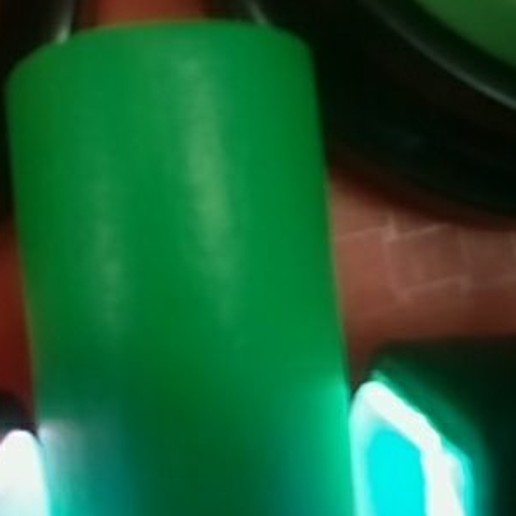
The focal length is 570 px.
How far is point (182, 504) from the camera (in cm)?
4.2
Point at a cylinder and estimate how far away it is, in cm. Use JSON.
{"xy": [169, 173], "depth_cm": 4.3}
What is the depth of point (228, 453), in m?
0.042
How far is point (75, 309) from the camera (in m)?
0.045
